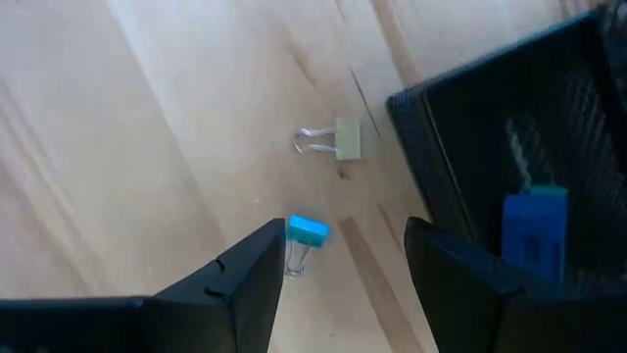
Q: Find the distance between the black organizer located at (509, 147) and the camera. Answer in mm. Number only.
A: 124
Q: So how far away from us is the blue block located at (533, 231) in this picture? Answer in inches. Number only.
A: 4.7
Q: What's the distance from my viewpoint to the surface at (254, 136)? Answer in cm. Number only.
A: 12.1
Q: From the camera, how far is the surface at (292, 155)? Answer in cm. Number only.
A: 12.2
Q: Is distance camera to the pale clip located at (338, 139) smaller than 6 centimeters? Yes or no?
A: No
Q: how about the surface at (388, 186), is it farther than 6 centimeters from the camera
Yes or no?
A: Yes
